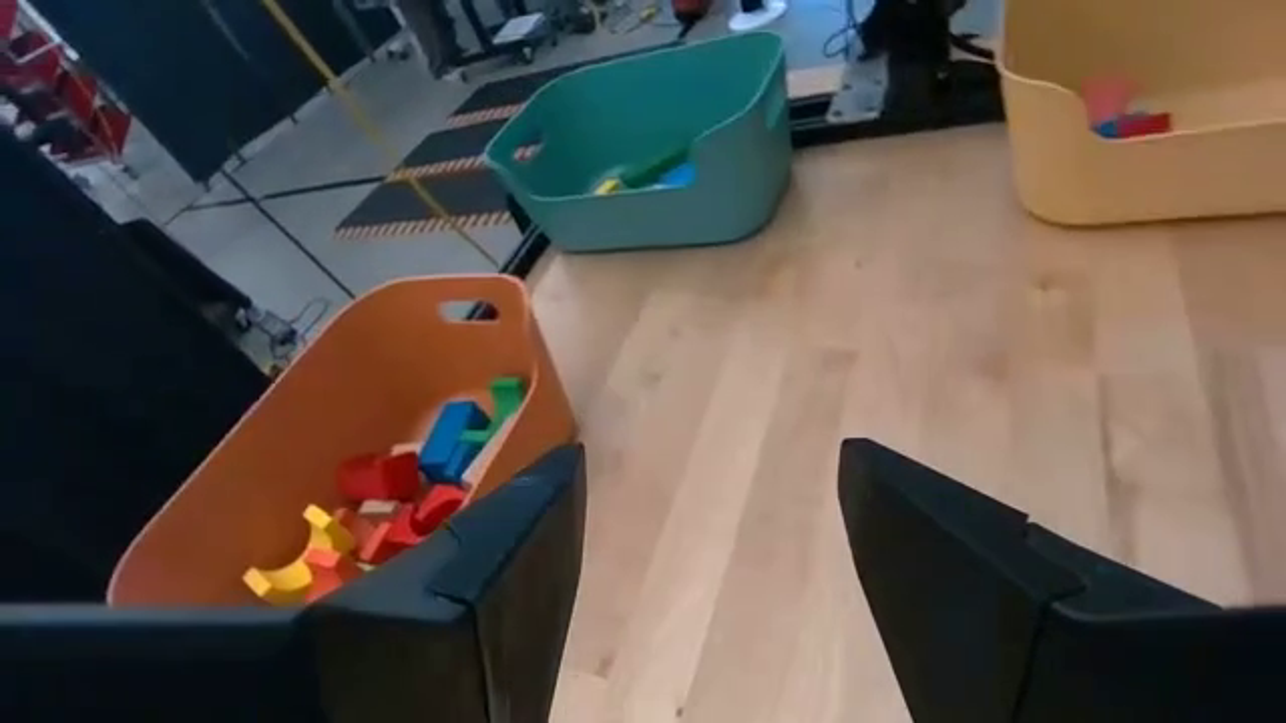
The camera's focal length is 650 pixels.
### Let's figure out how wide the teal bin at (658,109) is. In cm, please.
Around 26.0 centimeters

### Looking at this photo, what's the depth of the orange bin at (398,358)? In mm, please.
Around 527 millimeters

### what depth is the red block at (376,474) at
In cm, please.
Around 46.3 centimeters

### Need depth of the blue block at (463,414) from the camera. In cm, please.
Around 50.4 centimeters

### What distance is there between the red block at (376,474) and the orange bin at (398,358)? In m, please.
Around 0.106 meters

